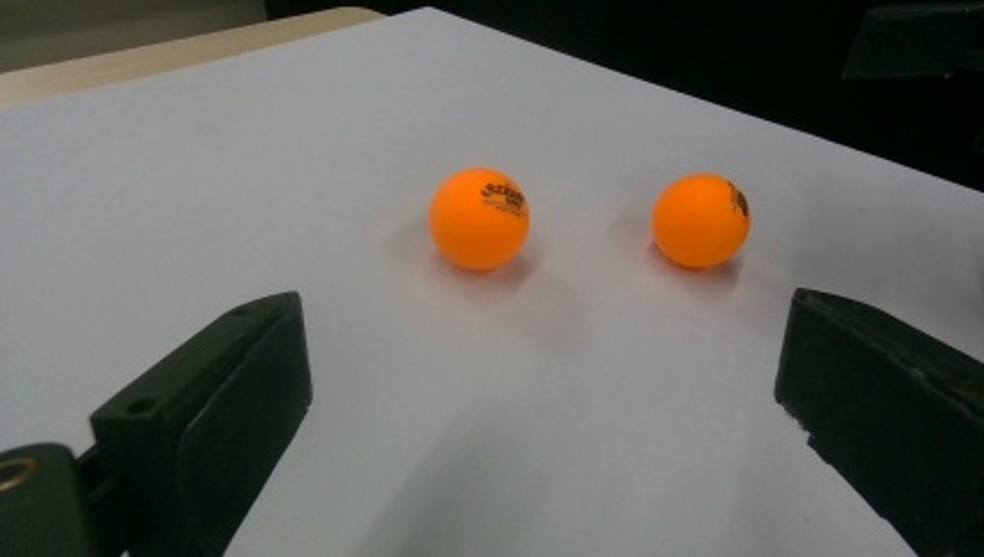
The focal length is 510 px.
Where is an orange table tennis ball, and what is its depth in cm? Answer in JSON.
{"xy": [479, 207], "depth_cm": 18.2}
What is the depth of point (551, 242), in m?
0.23
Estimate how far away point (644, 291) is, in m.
0.21
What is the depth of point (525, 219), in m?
0.19
